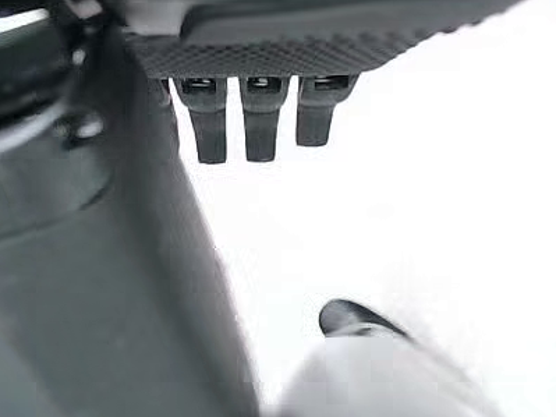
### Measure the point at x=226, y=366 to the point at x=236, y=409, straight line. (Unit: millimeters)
About 17 millimeters, straight-line.

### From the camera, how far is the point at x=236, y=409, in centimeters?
I'd say 9.7 centimeters.

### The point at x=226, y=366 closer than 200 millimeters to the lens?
Yep

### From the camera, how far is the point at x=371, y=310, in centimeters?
Around 55.1 centimeters.

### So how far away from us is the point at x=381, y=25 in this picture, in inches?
That's 2.7 inches.

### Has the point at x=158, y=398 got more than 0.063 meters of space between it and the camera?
Yep

